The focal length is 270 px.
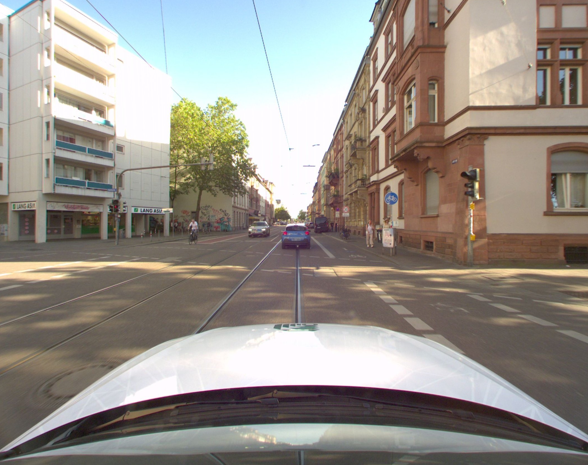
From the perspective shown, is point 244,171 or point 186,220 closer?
point 244,171

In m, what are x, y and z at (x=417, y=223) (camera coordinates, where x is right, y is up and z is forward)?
(6.42, 0.48, 14.04)

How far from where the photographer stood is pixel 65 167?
865 inches

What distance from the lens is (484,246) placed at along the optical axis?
9668mm

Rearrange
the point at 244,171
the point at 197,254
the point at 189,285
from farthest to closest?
the point at 244,171 > the point at 197,254 > the point at 189,285

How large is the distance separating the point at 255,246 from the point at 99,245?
11099 mm

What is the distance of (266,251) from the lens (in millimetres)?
14535

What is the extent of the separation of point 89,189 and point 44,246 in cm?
562

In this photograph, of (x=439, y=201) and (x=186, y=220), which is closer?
(x=439, y=201)

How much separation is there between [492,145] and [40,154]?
28.5 metres

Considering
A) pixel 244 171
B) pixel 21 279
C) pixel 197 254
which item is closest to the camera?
pixel 21 279

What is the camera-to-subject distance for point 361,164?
91.5 feet

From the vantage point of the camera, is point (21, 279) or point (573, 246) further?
point (573, 246)

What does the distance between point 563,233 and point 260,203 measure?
239 ft

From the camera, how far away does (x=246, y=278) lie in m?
7.61

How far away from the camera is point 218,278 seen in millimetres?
7453

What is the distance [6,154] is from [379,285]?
3045cm

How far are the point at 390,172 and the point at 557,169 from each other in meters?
10.1

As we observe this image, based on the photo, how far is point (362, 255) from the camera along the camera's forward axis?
41.7 ft

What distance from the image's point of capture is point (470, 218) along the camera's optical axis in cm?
937

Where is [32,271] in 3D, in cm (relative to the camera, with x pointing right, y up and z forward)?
(-821, -119, 849)

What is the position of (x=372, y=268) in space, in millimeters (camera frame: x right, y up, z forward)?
(2739, -1210, 9450)

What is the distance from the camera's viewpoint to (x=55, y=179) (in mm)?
19942
